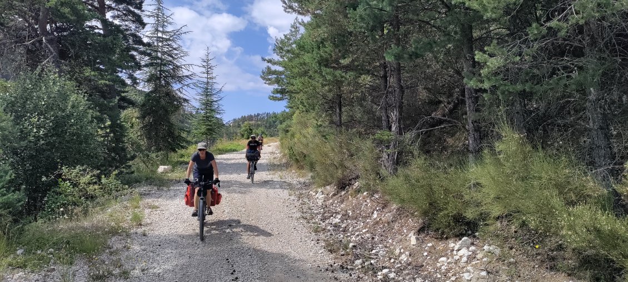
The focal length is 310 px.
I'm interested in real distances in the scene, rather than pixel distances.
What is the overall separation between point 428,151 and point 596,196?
188 inches

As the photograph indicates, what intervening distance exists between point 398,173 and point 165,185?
8999 millimetres

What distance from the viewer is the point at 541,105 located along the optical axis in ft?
18.2

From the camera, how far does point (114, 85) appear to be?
47.9ft

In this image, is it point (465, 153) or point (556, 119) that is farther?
point (465, 153)

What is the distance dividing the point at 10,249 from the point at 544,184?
799 centimetres

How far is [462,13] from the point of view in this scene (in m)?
5.81

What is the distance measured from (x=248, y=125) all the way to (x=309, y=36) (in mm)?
44691

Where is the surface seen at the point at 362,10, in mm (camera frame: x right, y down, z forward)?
(1062, -2852, 6859)

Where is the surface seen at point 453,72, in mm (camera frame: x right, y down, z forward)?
(3509, -1716, 7887)

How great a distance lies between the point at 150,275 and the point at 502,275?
5.08m

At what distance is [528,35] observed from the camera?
16.0 ft

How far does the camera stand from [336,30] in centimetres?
968

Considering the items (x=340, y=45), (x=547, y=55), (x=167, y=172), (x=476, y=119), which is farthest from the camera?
(x=167, y=172)

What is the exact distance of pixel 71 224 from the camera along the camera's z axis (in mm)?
6219

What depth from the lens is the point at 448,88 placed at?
8.93 meters

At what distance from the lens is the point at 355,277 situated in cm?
504

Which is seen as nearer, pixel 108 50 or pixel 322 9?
pixel 322 9

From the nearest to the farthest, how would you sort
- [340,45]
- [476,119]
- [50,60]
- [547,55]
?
[547,55], [476,119], [340,45], [50,60]

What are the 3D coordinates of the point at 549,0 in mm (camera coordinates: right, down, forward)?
(3878, -2311, 5164)

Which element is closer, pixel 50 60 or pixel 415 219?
pixel 415 219

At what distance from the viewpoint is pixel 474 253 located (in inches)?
191

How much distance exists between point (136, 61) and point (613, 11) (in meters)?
20.5
